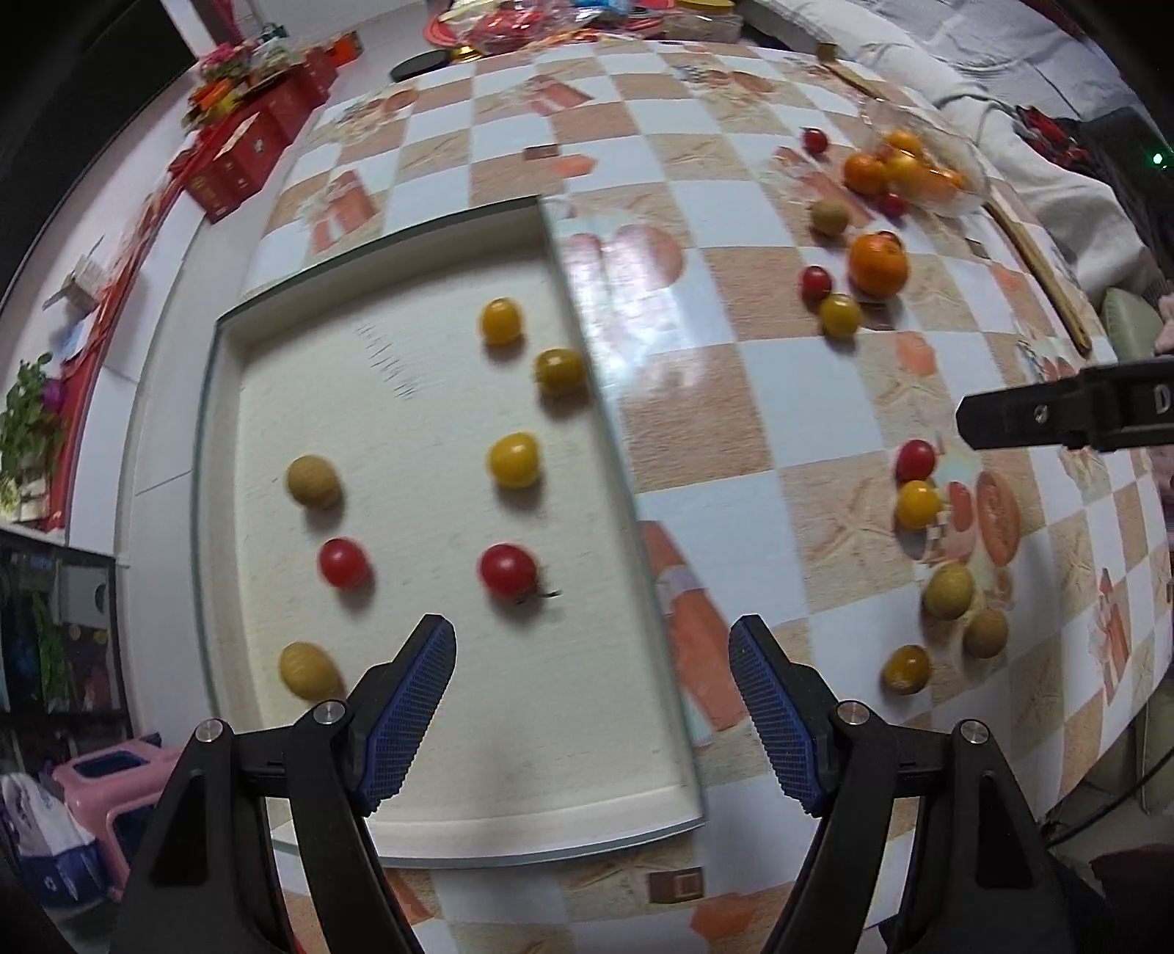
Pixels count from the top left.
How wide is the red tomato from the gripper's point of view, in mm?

~22 millimeters

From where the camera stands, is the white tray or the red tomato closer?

The red tomato

